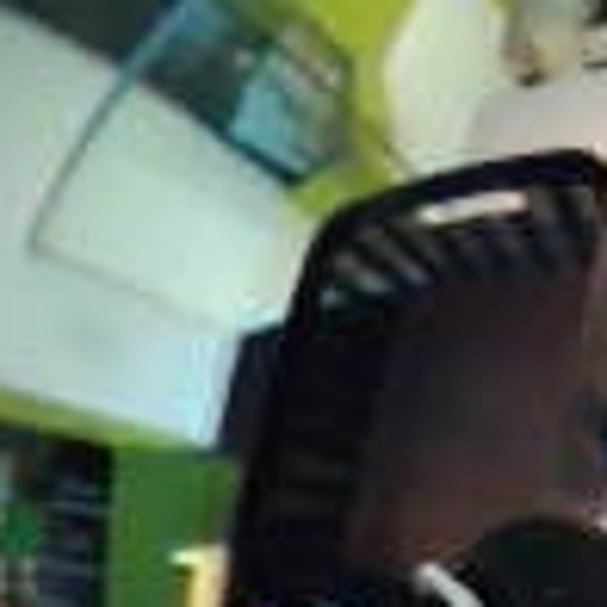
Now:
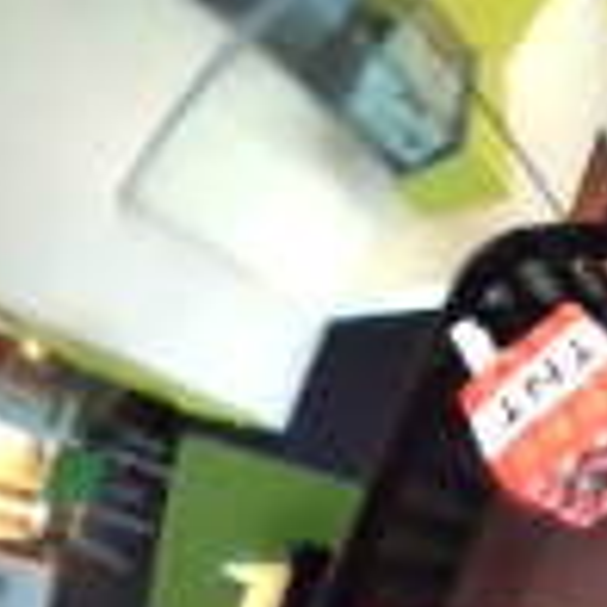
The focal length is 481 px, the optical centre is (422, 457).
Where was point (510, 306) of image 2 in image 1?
[359, 270]
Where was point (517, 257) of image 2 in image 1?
[356, 226]
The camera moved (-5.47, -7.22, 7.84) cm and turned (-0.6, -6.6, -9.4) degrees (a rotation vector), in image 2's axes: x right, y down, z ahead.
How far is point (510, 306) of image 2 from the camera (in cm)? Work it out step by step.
Match in image 1: (359, 270)
Lens distortion: too large to triangulate
Estimated depth: about 38.8 cm
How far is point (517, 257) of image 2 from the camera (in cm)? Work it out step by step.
Match in image 1: (356, 226)
Lens distortion: too large to triangulate
Estimated depth: about 36.0 cm
